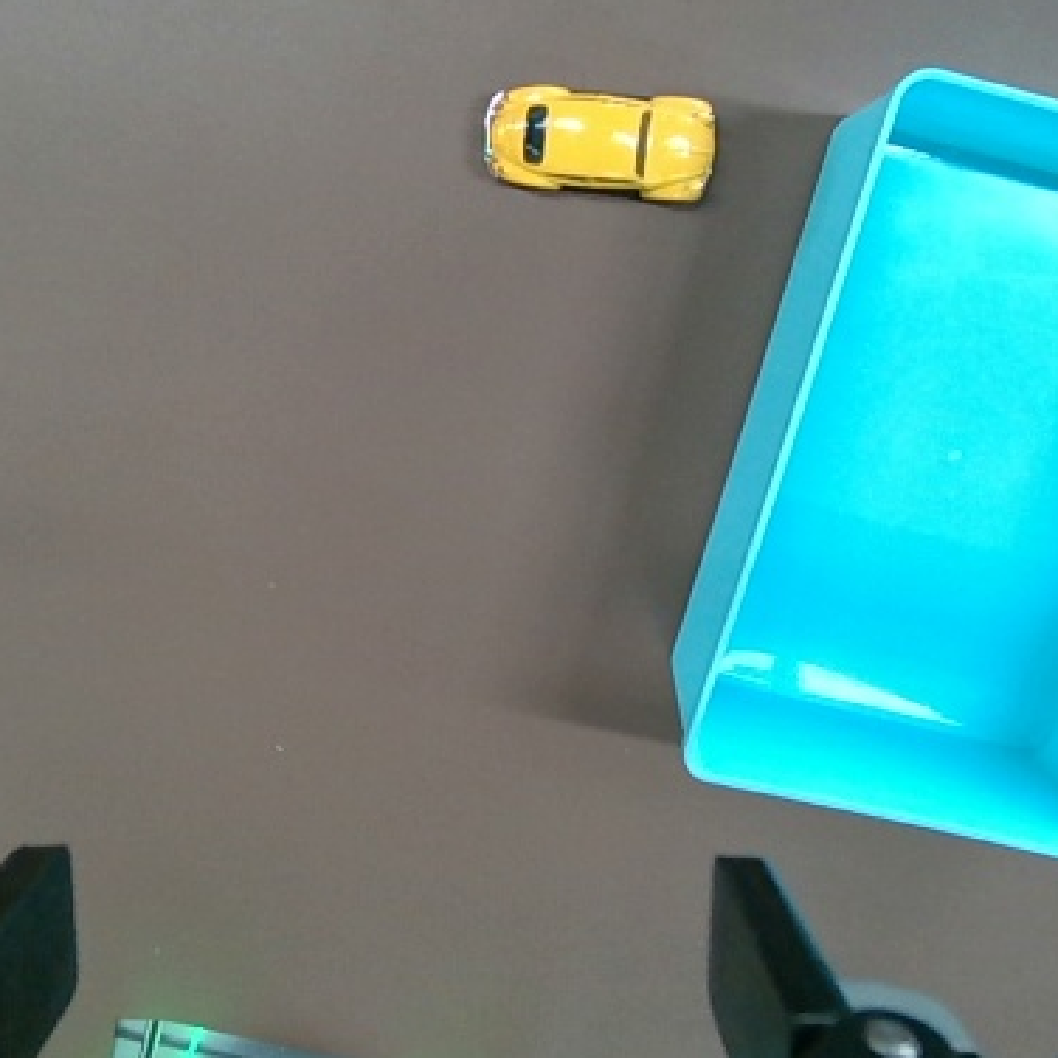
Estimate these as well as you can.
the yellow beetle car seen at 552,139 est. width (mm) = 40
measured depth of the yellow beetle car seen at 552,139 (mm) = 501
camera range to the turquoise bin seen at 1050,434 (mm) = 557
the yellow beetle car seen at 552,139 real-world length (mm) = 108
